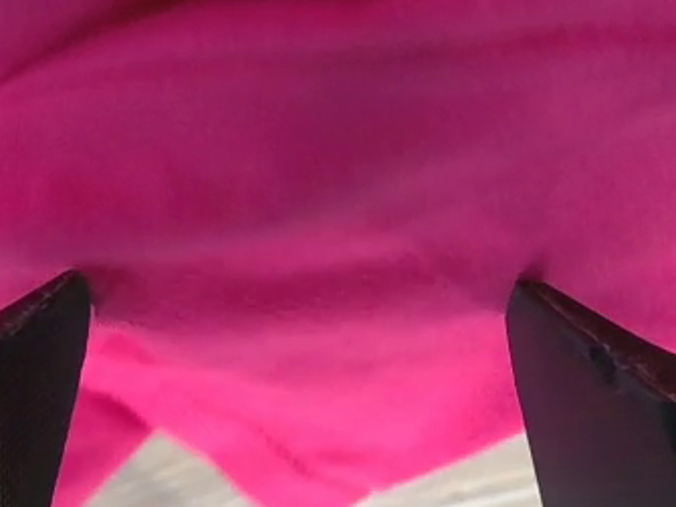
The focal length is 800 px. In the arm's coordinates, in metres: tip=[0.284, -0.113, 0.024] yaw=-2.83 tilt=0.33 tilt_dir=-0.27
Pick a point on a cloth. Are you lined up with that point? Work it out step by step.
Cloth: pixel (309, 25)
Spot straight below the gripper: (304, 293)
Offset right in the picture ≈ 0.004 m
Offset up in the picture ≈ 0.060 m
Picture right, in the arm's axes = (cos(yaw), sin(yaw)) = (cos(-2.83), sin(-2.83)) = (-0.952, -0.307)
Picture up, in the arm's axes = (-sin(yaw), cos(yaw)) = (0.307, -0.952)
Move = offset right * picture right + offset up * picture up = 0.004 * (-0.952, -0.307) + 0.060 * (0.307, -0.952) = (0.015, -0.058) m
Target = tip + move = (0.284, -0.113) + (0.015, -0.058) = (0.299, -0.171) m
Distance to move = sqrt(0.015^2 + (-0.058)^2) = 0.060 m
Lined up (within 0.02 m)? 0.060 >= 0.02, so no
